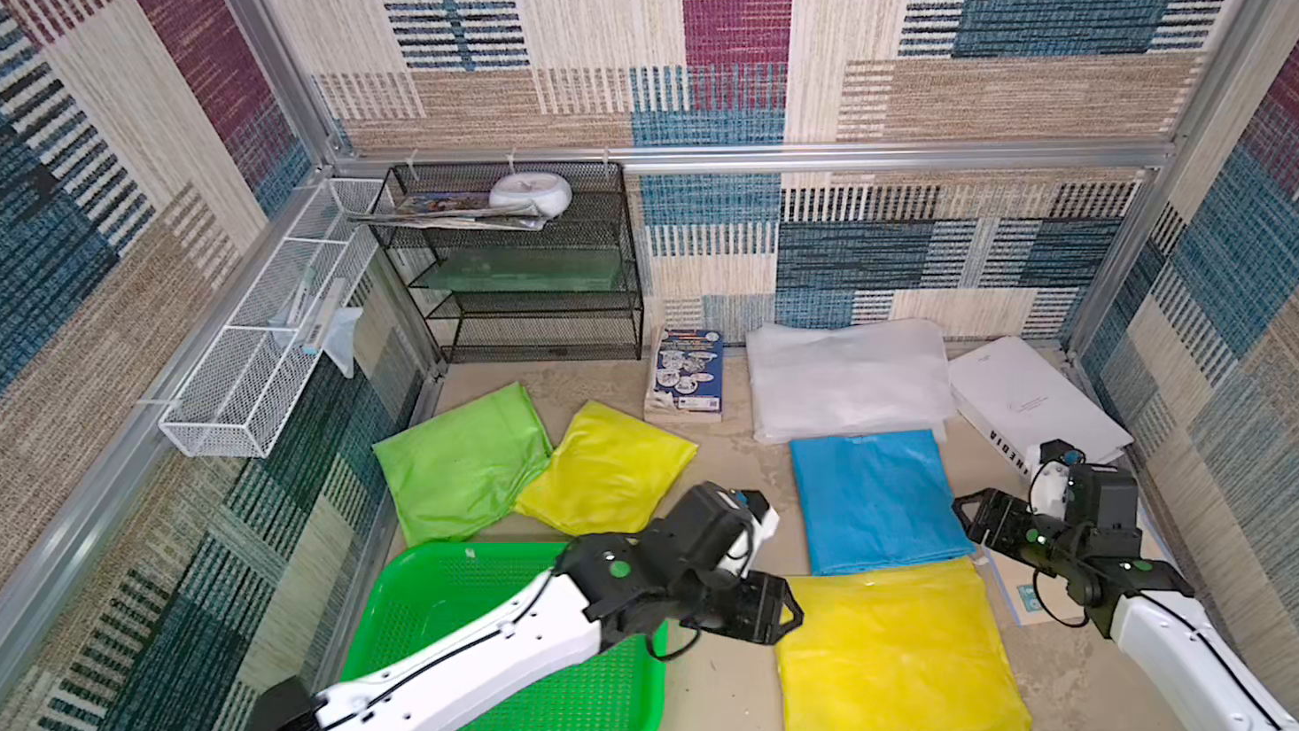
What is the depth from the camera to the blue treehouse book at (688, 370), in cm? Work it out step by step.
Real size ~ 12.3 cm
Opposite edges: (653, 370), (724, 370)
Size in the image = 724 - 653 = 71 px
Focal length ~ 670 px
Distance = focal length * real size / size in the image = 670 * 12.3 / 71 = 116.1 cm
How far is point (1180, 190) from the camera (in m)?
0.979
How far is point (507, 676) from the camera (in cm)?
46.1
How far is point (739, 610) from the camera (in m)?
0.646
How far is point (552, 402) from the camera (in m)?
1.157
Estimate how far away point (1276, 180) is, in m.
0.805
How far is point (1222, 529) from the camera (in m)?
0.911
